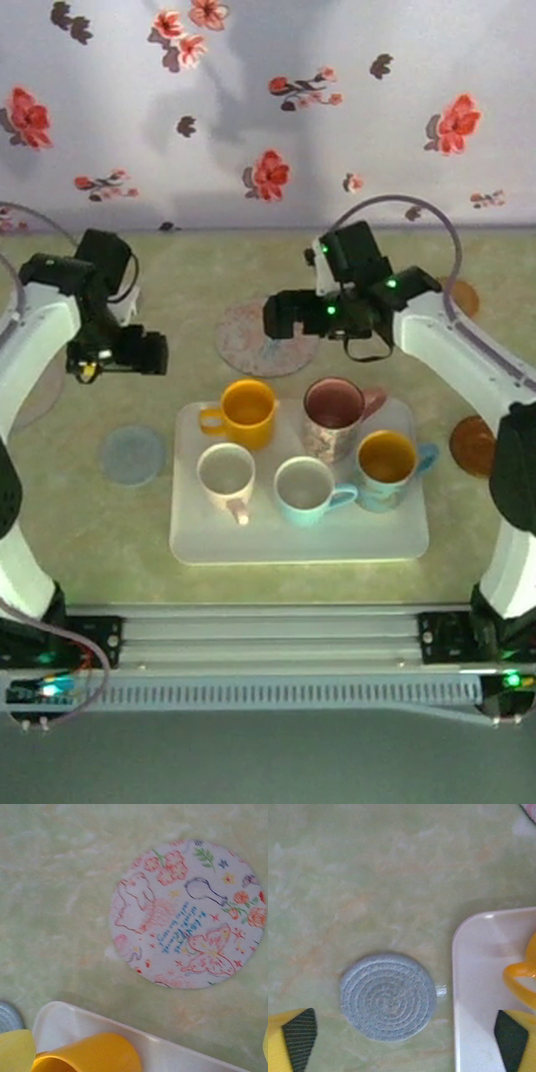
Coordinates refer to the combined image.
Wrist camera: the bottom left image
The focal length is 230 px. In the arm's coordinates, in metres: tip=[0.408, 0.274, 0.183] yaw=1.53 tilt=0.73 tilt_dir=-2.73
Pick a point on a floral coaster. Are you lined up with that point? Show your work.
Floral coaster: at (187, 920)
Where the gripper would land if lowered vertically: (206, 1011)
Offset right in the image ≈ -0.012 m
Offset up in the image ≈ 0.100 m
Image right, in the arm's axes = (cos(yaw), sin(yaw)) = (cos(1.53), sin(1.53)) = (0.041, 0.999)
Image up, in the arm's axes = (-sin(yaw), cos(yaw)) = (-0.999, 0.041)
Move = offset right * image right + offset up * image up = -0.012 * (0.041, 0.999) + 0.100 * (-0.999, 0.041) = (-0.100, -0.008) m
New position = tip + move = (0.408, 0.274) + (-0.100, -0.008) = (0.308, 0.266) m
Distance to move = sqrt((-0.100)^2 + (-0.008)^2) = 0.100 m
Lined up (within 0.02 m)? 0.100 >= 0.02, so no
